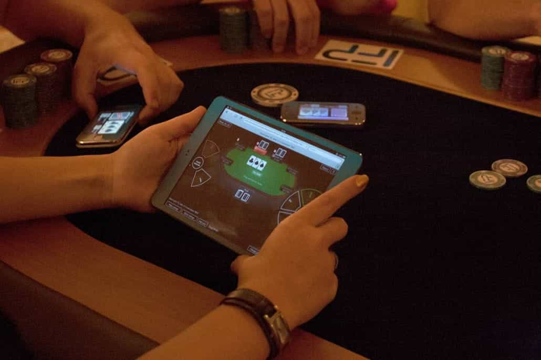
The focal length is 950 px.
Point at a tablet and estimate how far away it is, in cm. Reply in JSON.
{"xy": [248, 175], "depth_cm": 99.8}
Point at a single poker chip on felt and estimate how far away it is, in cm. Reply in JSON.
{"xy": [274, 94], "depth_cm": 125.5}
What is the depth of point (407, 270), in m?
0.961
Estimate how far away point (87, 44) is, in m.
1.239
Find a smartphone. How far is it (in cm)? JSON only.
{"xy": [323, 114], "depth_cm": 118.9}
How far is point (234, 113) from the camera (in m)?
1.027
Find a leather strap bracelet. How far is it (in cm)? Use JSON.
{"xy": [262, 317], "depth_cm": 86.5}
